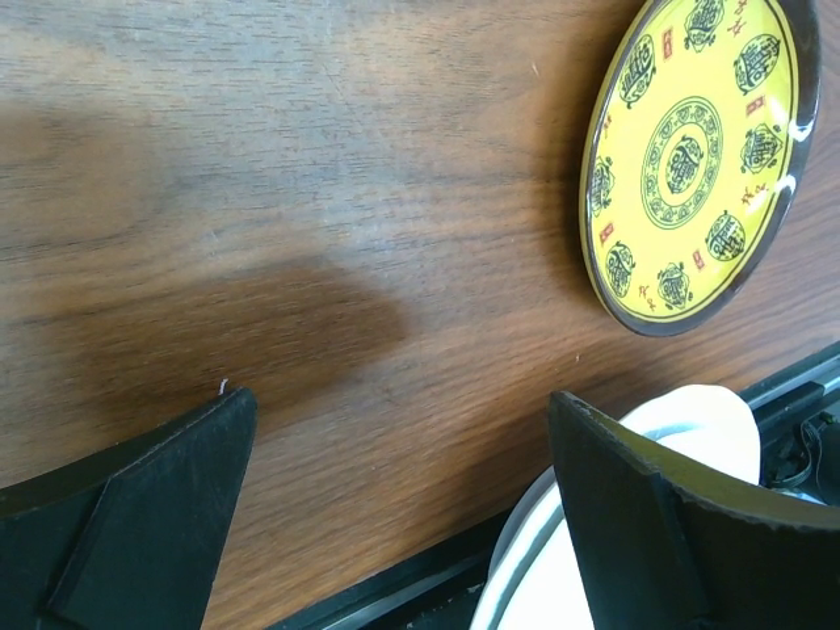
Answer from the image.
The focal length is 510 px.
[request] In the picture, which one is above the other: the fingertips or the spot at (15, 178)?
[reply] the spot at (15, 178)
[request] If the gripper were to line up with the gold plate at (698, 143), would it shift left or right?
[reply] right
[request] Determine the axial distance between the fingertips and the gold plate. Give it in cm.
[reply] 12.2
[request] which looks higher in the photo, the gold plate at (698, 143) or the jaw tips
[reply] the gold plate at (698, 143)
